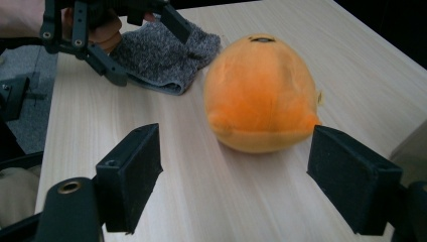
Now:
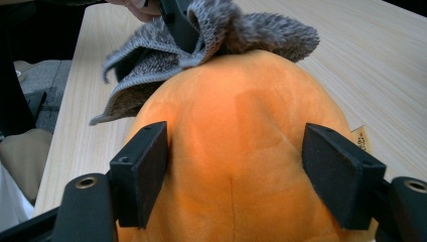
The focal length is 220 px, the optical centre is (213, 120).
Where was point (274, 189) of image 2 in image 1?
out of view
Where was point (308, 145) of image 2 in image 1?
on the gripper
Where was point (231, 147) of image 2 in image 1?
out of view
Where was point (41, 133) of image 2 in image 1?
[24, 175]
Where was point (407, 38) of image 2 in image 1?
[377, 82]
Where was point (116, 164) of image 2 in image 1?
on the gripper
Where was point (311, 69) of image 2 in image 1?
hidden
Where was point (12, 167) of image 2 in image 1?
out of view
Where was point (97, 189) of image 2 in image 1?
on the gripper
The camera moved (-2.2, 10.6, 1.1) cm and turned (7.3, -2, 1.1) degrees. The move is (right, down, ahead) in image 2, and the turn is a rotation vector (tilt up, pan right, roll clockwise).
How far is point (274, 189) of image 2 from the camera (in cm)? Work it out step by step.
Match in image 1: out of view, so can't triangulate
Depth: about 8.1 cm
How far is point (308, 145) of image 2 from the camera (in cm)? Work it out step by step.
Match in image 1: it moves with the camera, so can't triangulate
Depth: about 8.6 cm
